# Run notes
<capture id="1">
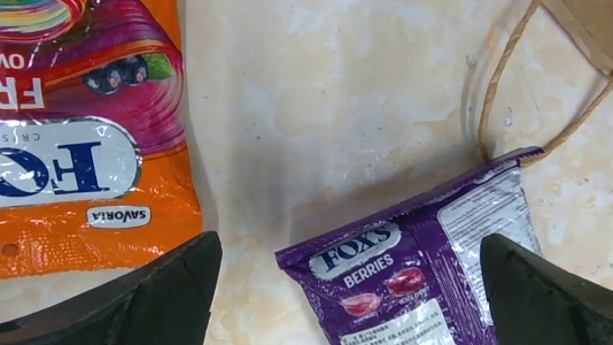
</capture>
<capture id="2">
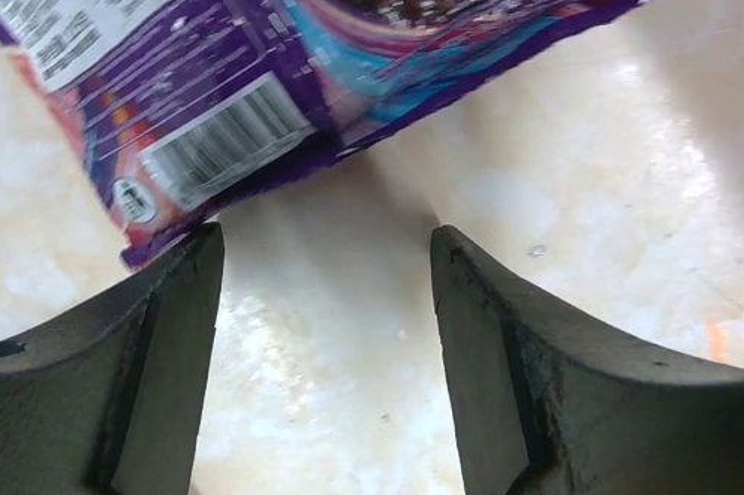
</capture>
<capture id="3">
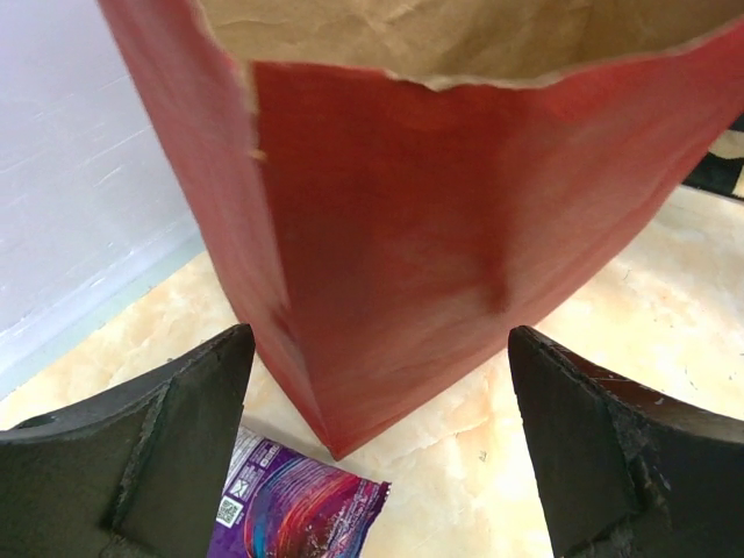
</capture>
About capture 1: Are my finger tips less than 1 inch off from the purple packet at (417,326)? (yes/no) No
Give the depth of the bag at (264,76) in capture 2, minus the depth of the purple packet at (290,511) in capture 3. -4.9 inches
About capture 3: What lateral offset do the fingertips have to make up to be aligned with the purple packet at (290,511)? Left 1.8 inches
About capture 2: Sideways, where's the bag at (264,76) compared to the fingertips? Left 0.5 inches
